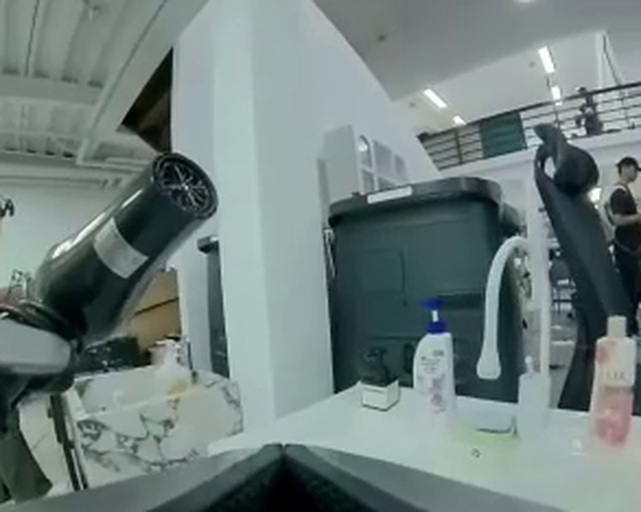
Q: Now determine: pixel 412,152 or pixel 25,114, which is farther from the camera?
A: Farther: pixel 412,152
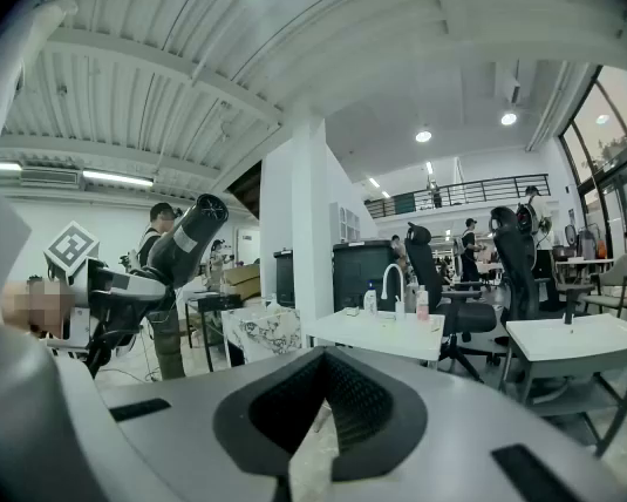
Q: Now determine: pixel 240,131 or pixel 247,318, which is farther from the camera?
A: Farther: pixel 240,131
